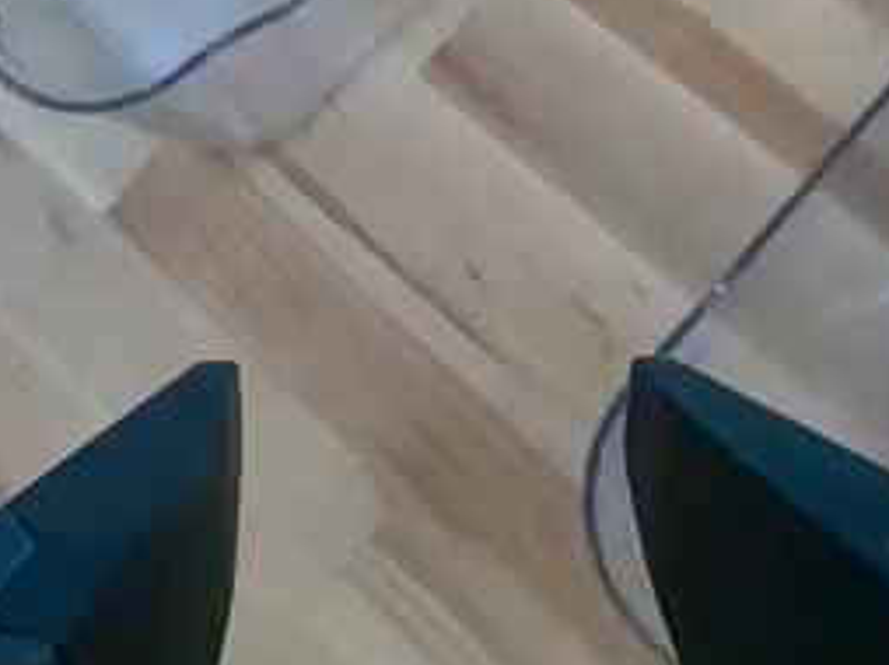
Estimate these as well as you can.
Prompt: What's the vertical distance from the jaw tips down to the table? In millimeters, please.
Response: 206 mm

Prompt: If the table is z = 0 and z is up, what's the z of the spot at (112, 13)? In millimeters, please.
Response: 0 mm

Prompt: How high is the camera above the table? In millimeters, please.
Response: 317 mm

